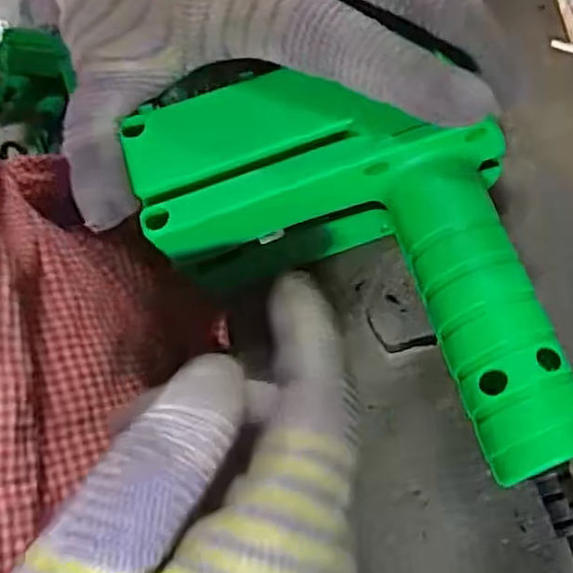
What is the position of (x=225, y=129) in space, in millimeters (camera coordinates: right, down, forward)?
(-17, -50, 212)

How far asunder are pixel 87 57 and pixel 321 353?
0.126m

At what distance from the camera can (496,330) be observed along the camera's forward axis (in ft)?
0.580

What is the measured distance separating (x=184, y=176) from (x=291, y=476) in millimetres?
100

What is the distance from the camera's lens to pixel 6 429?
0.759ft

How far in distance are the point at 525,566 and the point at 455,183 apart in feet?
0.433

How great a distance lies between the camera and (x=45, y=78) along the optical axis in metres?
1.081

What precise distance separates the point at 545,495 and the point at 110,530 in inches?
4.54

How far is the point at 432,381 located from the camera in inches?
9.22

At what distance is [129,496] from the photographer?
0.154m

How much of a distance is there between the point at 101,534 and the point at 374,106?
13.3 centimetres

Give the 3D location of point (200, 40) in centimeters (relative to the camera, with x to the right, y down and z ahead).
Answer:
(-2.5, -7.8, 21.2)

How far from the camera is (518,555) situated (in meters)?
0.215

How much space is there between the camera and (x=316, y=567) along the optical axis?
0.487 ft

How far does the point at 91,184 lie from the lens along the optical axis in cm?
21.5

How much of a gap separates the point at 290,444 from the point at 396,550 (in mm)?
90

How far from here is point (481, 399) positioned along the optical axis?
0.586ft

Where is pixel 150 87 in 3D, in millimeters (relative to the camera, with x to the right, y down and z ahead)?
(-41, -66, 224)
